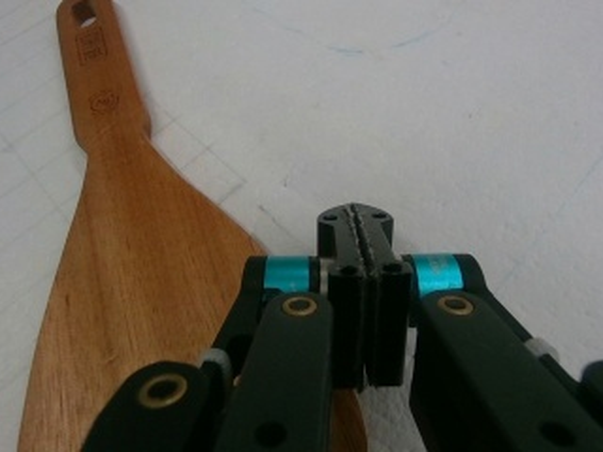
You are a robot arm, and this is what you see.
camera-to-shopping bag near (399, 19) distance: Not in this picture
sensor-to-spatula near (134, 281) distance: 11.2 centimeters
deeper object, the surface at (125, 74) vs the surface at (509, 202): The surface at (125, 74)
